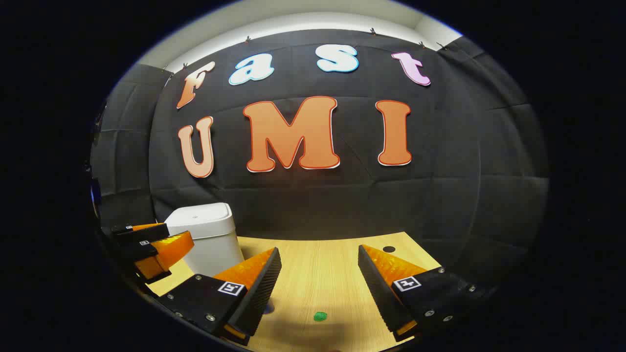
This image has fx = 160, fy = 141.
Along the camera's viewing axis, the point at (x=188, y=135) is 0.599 meters out.
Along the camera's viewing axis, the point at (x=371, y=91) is 0.587 meters out.
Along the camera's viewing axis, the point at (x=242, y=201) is 0.674 meters out.
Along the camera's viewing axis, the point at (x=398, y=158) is 0.647 meters out.
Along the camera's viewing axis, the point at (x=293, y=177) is 0.644 meters out.
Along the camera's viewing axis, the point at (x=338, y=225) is 0.700 meters out.
